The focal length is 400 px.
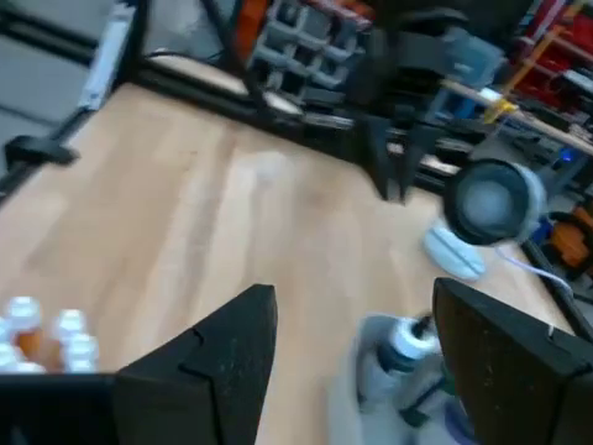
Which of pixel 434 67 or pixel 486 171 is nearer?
pixel 434 67

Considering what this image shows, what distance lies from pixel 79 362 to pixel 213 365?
234 mm

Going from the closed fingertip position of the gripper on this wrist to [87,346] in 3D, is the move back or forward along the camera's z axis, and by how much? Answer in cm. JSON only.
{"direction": "forward", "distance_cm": 15.2}

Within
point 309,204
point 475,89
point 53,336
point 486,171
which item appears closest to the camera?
point 53,336

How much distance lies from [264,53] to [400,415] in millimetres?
2147

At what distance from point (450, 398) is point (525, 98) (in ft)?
8.992

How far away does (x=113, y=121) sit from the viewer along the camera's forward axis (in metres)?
0.529

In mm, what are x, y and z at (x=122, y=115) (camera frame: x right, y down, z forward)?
(-231, -143, 550)

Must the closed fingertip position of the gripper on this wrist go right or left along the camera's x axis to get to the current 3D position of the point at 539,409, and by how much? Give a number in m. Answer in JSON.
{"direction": "right", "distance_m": 0.023}

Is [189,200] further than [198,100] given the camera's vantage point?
No

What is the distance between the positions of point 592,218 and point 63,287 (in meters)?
3.000

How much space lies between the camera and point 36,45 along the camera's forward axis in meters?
0.600

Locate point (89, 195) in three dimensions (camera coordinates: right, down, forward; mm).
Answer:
(-209, -27, 417)

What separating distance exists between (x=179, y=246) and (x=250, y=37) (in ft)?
7.026

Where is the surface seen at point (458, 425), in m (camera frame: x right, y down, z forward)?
(0.138, 0.172, 0.330)

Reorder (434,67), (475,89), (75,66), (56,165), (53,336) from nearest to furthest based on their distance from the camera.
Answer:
(53,336), (434,67), (56,165), (75,66), (475,89)

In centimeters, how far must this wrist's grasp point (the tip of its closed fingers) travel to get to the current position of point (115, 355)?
25.9

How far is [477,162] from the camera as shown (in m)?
0.502

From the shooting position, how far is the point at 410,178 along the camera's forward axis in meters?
0.353

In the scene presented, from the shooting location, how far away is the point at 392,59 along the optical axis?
1.188 feet

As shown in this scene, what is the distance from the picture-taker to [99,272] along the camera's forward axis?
353 millimetres

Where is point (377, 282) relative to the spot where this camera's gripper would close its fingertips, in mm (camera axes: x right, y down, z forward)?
(82, 54, 375)

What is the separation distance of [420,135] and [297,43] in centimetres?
195.2

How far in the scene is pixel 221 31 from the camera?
0.577m

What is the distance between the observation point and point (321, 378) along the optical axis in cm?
35.2

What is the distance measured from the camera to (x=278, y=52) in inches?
85.11

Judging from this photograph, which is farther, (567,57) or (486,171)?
(567,57)
